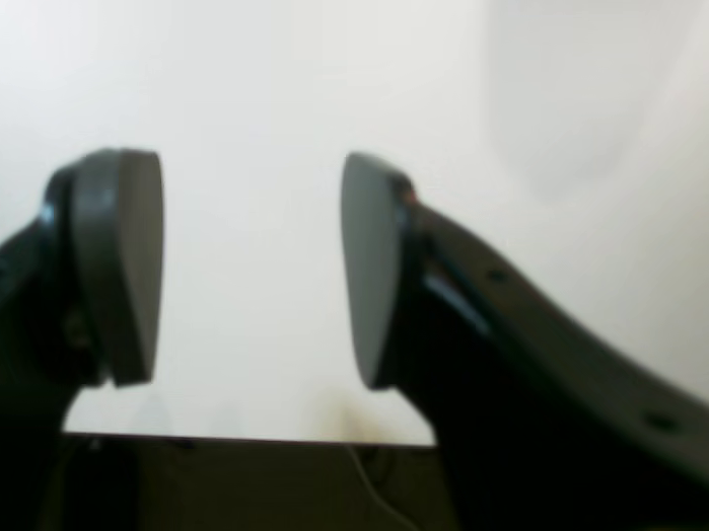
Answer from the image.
### Work out how far pixel (262, 312) is from the camera's viewpoint. Report lengths in centimeters. Reply in plain English.
Pixel (262, 312) sits about 20.5 cm away.

### What is the depth value of pixel (658, 39) in centimeters? Reply in plain English.
Around 25.4 cm.

### Estimate the camera's range to pixel (135, 74). Report lengths in centimeters. Reply in plain English.
Its depth is about 19.2 cm.

### From where this photo was taken, how far away is pixel (283, 294) in centimeters? Reply in plain English.
Approximately 20.7 cm.

### From the camera's point of view, how much farther is pixel (544, 196) than pixel (215, 401) in centimeters? Reply in plain English.
Close to 3.9 cm.

### Could you estimate how far pixel (415, 300) is from the camera in centimeters? Reply in plain English.
8.9 cm.

### What is the distance between pixel (135, 74) and pixel (415, 300), measured point to point in centimeters? Reply in plain English.
Roughly 15.7 cm in a straight line.

